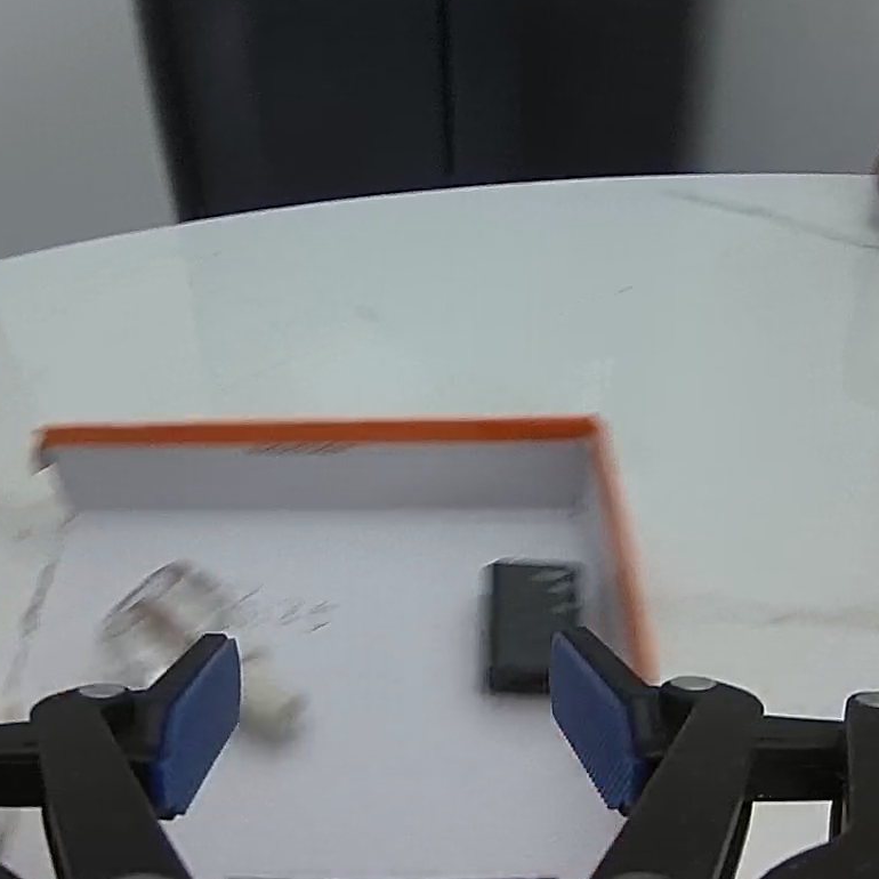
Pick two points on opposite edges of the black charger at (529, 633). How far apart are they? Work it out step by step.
Physical size ≈ 4.8 cm
Endpoints: (526, 696), (534, 560)
Size in pixels = √((534 - 526)² + (696 - 560)²) = 136 px
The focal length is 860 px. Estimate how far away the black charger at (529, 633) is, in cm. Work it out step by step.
Distance from the camera = focal length × physical size / size in pixels = 860 × 4.8 / 136 = 30.4 cm
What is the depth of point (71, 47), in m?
1.081
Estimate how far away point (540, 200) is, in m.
0.552
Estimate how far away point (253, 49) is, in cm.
116.3
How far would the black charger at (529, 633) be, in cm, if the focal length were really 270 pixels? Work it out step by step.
Distance from the camera = focal length × physical size / size in pixels = 270 × 4.8 / 136 = 9.5 cm
